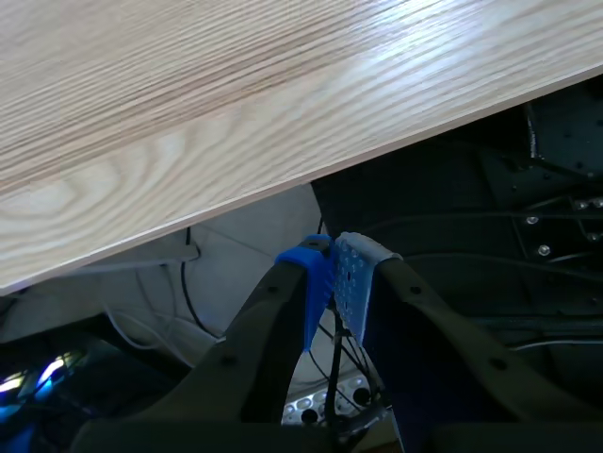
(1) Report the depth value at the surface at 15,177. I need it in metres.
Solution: The depth at the surface at 15,177 is 0.155 meters.
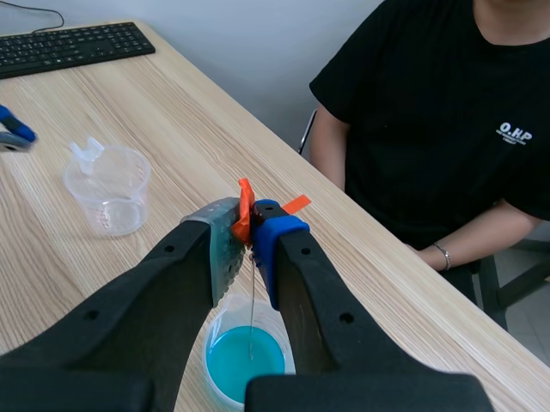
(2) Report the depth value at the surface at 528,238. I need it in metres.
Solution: The depth at the surface at 528,238 is 1.463 meters.
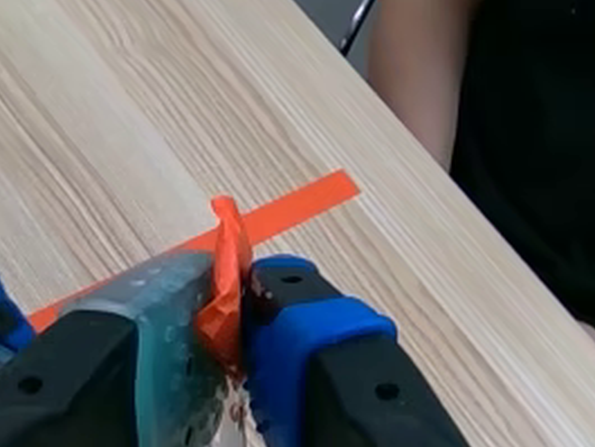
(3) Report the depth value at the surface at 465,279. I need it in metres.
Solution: The depth at the surface at 465,279 is 0.520 meters.
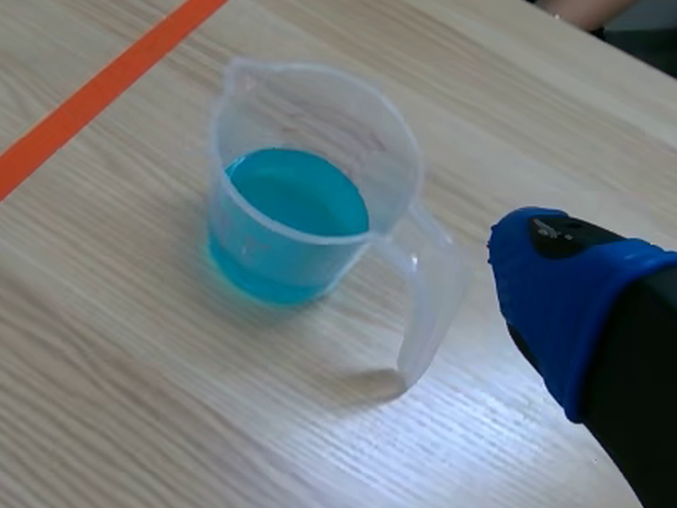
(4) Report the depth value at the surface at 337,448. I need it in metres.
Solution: The depth at the surface at 337,448 is 0.304 meters.
